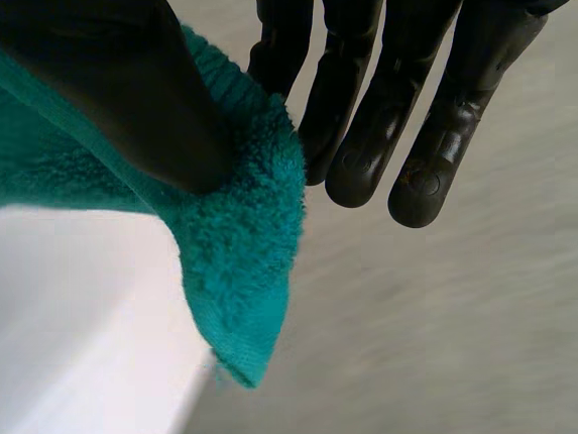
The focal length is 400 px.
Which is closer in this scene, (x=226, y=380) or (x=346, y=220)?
(x=346, y=220)

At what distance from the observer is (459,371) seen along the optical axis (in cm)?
66.7

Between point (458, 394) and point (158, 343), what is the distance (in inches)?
20.36

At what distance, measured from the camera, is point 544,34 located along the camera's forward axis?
0.505 meters

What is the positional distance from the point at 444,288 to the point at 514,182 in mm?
191

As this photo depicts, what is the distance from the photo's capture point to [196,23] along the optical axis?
549 millimetres

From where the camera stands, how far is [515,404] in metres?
0.673

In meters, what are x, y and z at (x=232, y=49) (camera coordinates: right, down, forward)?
(-0.079, -0.233, 0.554)

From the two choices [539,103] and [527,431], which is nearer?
[539,103]

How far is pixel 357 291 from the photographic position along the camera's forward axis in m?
0.644

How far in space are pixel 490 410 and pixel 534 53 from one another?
22.71 inches

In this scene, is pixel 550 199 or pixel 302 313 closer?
pixel 550 199

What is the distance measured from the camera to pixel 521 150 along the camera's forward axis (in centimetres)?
55.0

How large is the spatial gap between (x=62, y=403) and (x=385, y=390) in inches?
21.03

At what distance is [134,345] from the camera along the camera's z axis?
436 millimetres

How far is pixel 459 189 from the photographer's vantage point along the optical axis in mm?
576

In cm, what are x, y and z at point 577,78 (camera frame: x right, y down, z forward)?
(38.0, -18.3, 51.4)

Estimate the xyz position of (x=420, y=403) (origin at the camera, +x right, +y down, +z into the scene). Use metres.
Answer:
(0.231, 0.329, 0.696)

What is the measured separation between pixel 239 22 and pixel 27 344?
17.87 inches

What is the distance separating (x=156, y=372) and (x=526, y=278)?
54.4 centimetres

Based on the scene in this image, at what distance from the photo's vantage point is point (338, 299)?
0.652 m
